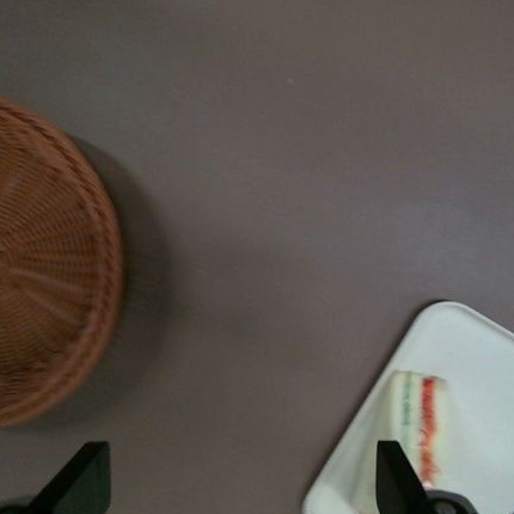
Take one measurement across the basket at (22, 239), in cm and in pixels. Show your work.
Physical size ≈ 26.2 cm
Opposite edges: (22, 109), (22, 420)
Size in pixels = 420 - 109 = 311 px
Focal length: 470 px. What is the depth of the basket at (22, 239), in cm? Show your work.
Depth = focal length * physical size / size in pixels = 470 * 26.2 / 311 = 39.6 cm
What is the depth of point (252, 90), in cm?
42.8
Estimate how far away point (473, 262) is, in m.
0.43
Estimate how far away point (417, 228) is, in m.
0.43
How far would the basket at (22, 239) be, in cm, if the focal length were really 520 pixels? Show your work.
Depth = focal length * physical size / size in pixels = 520 * 26.2 / 311 = 43.8 cm
